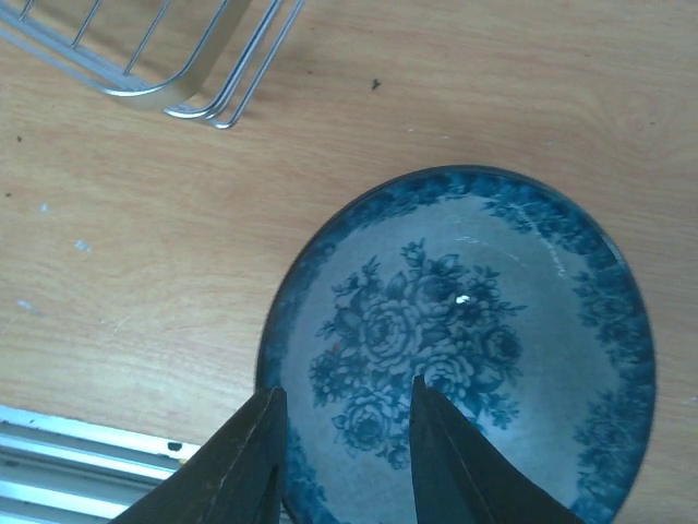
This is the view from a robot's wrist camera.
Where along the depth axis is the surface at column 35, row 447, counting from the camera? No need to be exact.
About 0.24 m from the camera.
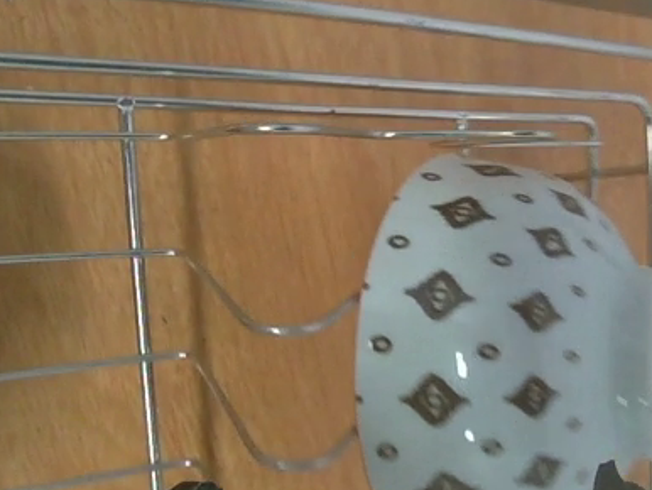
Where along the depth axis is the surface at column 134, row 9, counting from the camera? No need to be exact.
About 0.21 m from the camera.
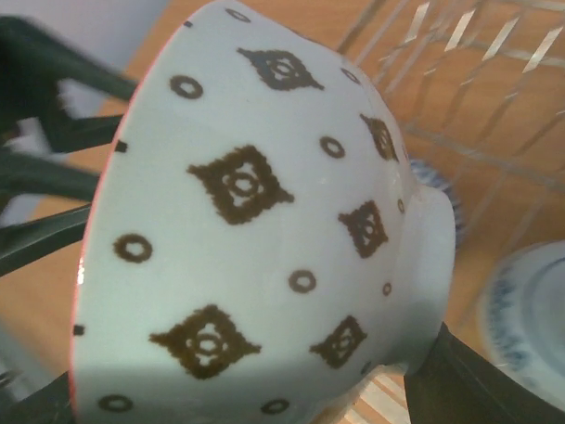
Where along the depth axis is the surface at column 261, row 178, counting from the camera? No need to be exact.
About 0.06 m from the camera.
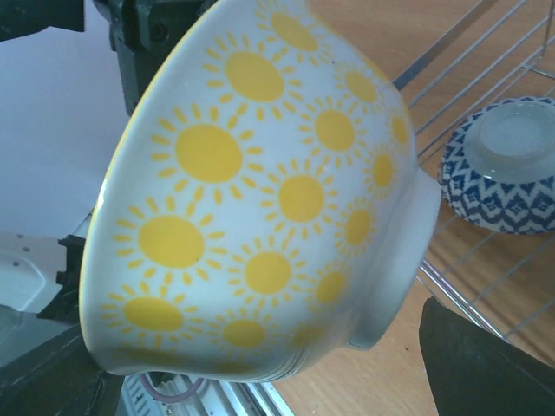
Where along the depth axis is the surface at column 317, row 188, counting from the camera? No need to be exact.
About 0.07 m from the camera.
